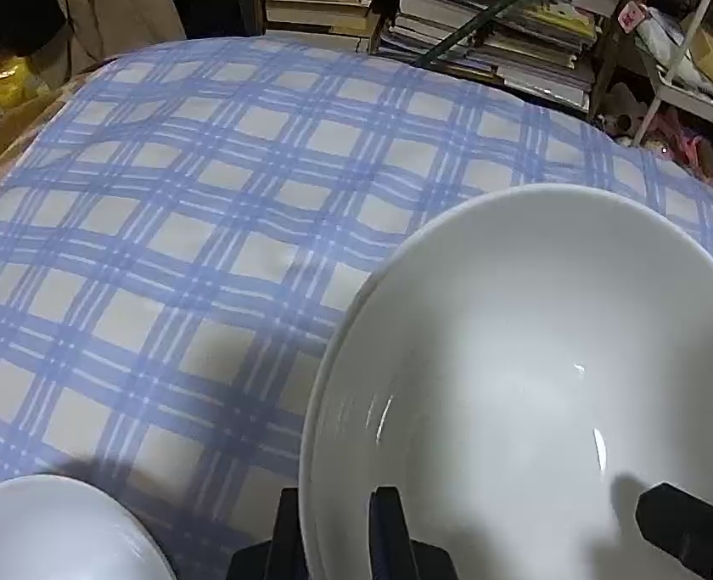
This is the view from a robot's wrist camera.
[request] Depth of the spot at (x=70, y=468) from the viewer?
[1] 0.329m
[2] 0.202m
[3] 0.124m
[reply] [2]
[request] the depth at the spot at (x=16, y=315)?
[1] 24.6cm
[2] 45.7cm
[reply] [1]
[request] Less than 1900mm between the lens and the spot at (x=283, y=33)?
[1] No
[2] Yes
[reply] [2]
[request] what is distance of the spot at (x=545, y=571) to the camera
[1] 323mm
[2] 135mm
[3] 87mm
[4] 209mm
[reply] [2]
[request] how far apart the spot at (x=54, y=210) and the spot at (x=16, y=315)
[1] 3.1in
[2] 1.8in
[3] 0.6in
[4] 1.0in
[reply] [1]
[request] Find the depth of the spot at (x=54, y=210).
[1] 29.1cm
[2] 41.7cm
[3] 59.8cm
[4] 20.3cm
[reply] [1]
